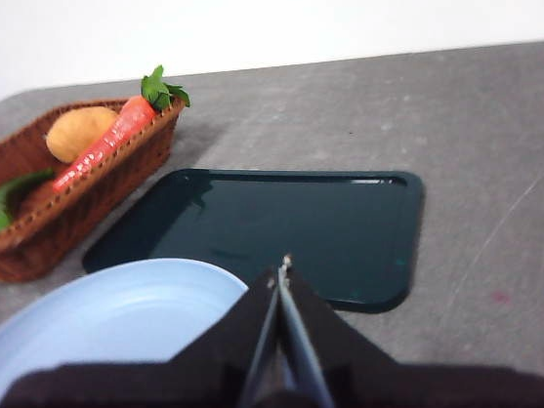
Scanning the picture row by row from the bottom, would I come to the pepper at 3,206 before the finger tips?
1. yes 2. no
2

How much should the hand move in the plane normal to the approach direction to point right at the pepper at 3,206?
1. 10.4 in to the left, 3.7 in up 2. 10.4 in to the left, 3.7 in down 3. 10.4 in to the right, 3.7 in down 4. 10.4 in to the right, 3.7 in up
2

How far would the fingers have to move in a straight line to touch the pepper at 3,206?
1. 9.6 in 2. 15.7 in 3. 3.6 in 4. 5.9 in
2

